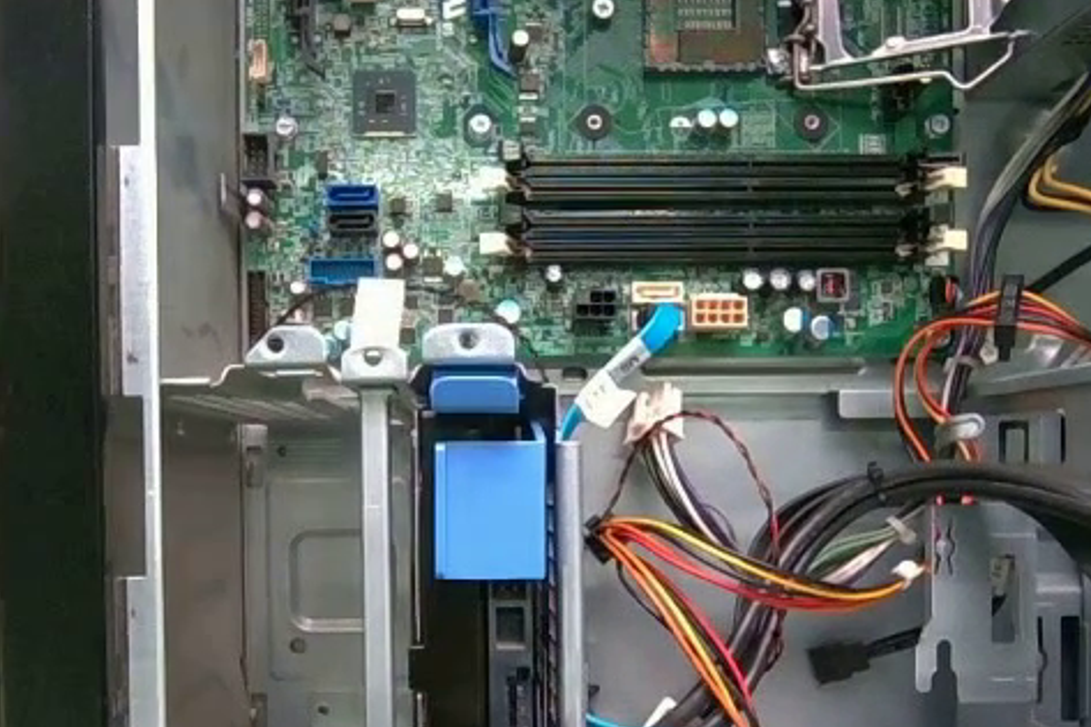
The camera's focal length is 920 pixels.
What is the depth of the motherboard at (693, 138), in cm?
31.8
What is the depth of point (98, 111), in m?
0.159
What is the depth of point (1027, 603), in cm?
27.7
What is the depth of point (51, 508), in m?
0.158
